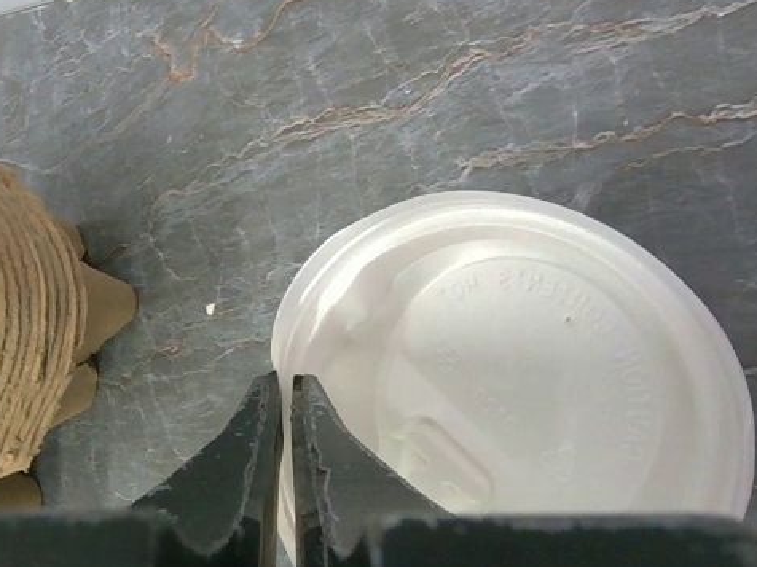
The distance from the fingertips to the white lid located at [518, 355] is 0.049 m.
